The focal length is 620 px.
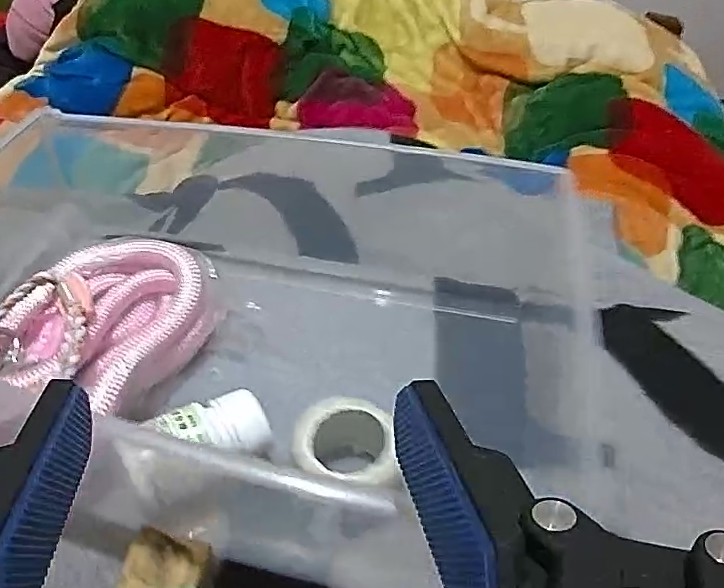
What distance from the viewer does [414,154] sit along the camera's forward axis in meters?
0.249

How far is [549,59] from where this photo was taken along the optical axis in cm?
69.8

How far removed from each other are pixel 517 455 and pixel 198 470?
0.436 ft

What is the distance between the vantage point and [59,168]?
0.939ft

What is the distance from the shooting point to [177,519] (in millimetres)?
176

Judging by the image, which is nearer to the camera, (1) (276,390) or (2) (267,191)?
(1) (276,390)

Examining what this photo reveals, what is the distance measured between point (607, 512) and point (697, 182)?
0.454 meters

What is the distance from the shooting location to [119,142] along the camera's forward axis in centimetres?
27.0

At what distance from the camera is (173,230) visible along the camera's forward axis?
0.301 metres

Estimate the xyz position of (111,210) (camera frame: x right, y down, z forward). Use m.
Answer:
(-0.129, -0.043, 0.300)

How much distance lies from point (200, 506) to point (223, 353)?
10.5 centimetres

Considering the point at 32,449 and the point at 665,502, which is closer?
the point at 32,449

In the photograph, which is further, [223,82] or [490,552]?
[223,82]

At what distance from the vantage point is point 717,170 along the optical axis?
0.550 meters

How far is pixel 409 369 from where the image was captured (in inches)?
10.29

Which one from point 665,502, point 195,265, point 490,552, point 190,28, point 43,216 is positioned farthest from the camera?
point 190,28

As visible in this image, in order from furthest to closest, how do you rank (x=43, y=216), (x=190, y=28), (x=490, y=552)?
(x=190, y=28) > (x=43, y=216) > (x=490, y=552)

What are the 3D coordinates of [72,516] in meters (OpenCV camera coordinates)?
(-0.101, 0.084, 0.197)

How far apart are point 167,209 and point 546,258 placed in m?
0.183

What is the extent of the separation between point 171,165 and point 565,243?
0.178 m

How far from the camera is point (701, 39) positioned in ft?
4.961

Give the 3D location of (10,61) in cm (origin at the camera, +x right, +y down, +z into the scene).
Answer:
(-57.8, -38.9, 85.9)

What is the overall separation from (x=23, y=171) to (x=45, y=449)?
0.744ft
